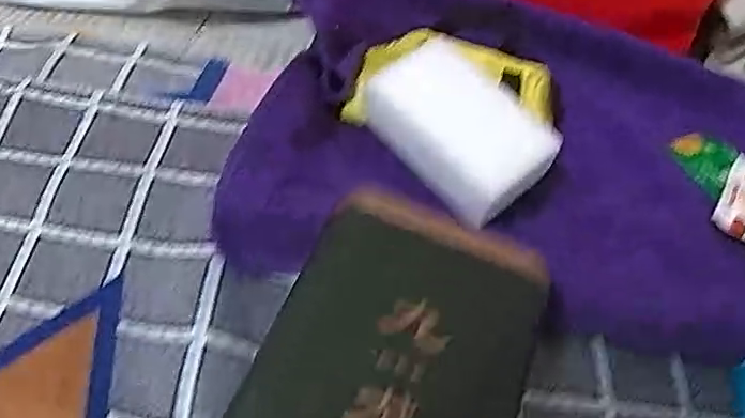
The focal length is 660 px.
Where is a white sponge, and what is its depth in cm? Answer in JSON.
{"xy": [464, 134], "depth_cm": 27.2}
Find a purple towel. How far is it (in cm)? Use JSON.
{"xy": [641, 268], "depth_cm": 27.4}
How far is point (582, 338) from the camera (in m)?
0.279
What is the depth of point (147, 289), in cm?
25.7
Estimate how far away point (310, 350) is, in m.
0.187
